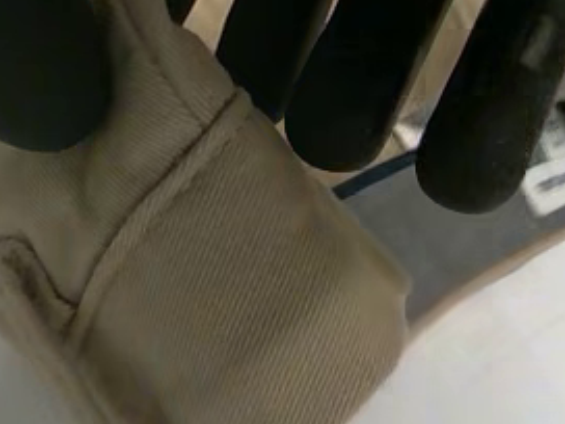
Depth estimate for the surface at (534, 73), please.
Around 11.4 cm
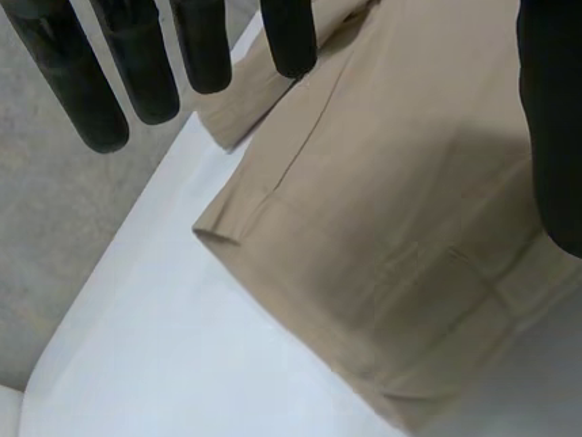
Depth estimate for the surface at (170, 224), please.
Around 48.7 cm
